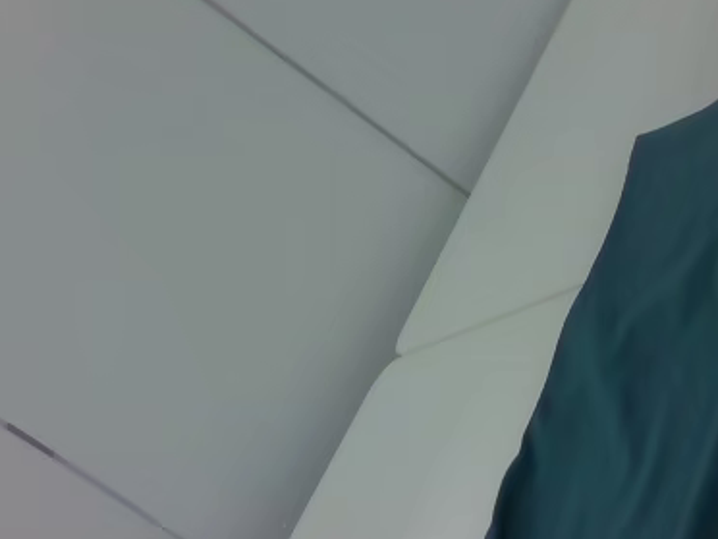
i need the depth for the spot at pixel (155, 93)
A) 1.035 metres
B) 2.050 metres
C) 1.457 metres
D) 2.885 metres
A)
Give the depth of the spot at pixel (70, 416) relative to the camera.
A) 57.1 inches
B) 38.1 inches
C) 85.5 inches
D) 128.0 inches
B)
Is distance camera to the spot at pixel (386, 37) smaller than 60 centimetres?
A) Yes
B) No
B)
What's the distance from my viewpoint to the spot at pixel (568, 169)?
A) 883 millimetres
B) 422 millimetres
A)
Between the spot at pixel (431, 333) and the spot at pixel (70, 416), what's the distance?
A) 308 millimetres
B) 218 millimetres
A)
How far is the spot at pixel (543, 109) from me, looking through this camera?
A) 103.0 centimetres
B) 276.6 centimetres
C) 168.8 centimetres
A)
